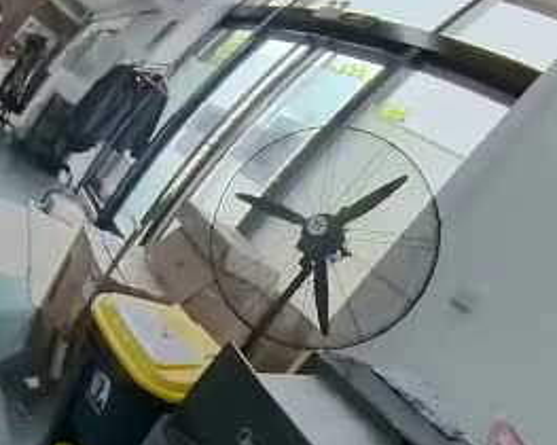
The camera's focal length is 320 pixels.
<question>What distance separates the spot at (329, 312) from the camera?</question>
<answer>1.02 m</answer>
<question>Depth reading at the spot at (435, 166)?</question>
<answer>1.77 m</answer>
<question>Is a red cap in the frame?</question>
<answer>Nope</answer>
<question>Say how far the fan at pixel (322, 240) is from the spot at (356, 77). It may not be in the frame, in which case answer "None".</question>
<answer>1.88 m</answer>
